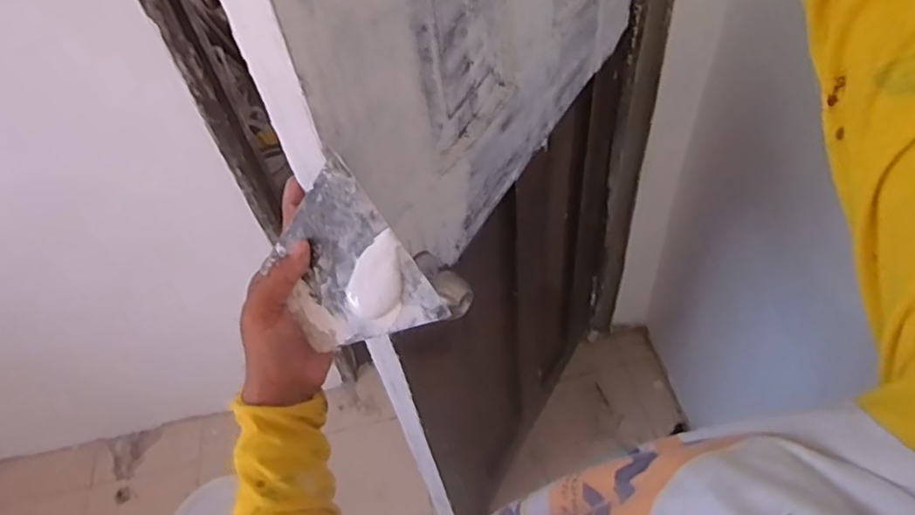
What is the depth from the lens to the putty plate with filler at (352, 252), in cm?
46.1
